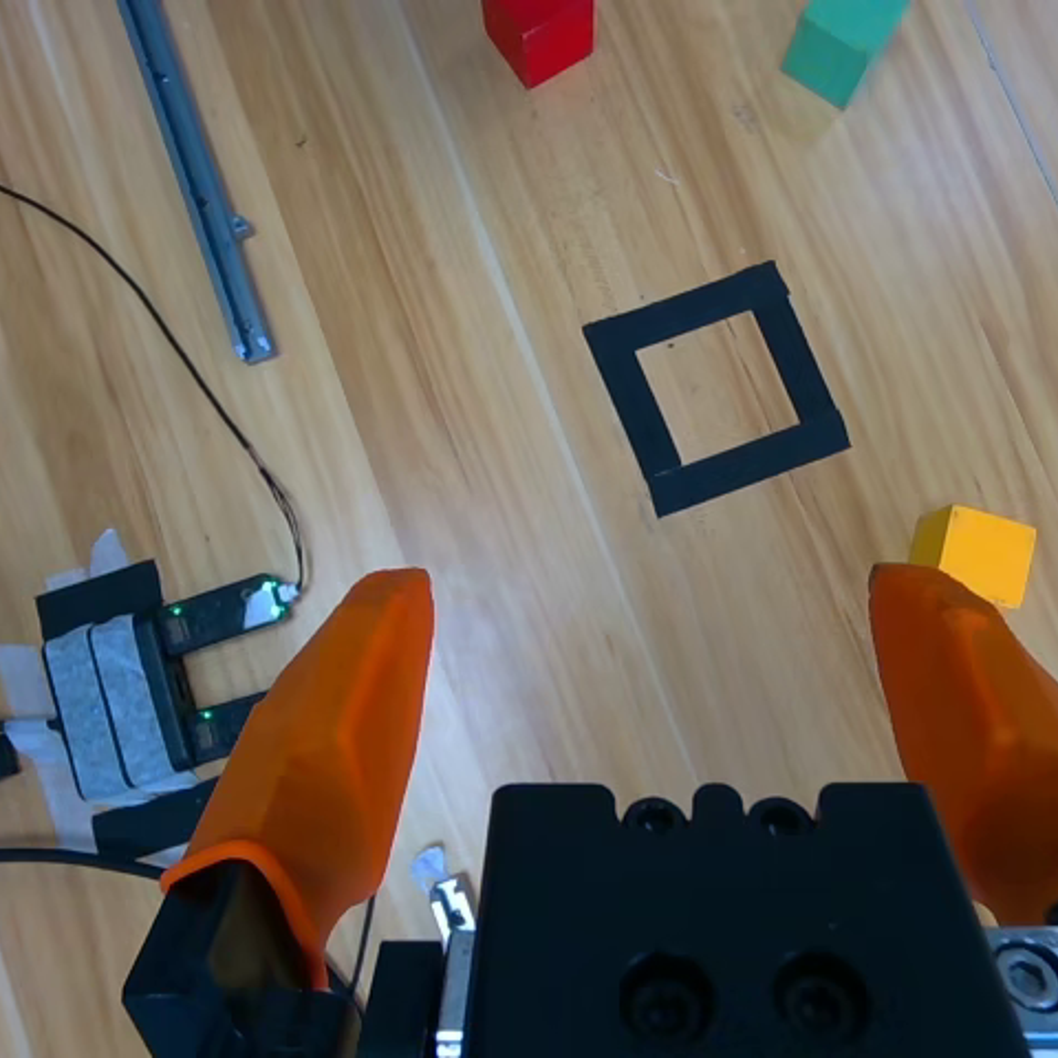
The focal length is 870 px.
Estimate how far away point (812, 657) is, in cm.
41.3
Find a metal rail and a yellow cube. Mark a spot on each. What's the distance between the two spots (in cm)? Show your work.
Metal rail: at (190, 166), depth: about 40.8 cm
Yellow cube: at (973, 554), depth: about 39.1 cm
Offset in the image plane: about 40.9 cm
Depth offset = 40.8 - 39.1 = 1.7 cm
Distance = sqrt(offset in the image plane^2 + depth offset^2) = sqrt(40.9^2 + 1.7^2) = 40.9 cm
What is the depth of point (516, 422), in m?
0.417
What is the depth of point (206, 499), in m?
0.405
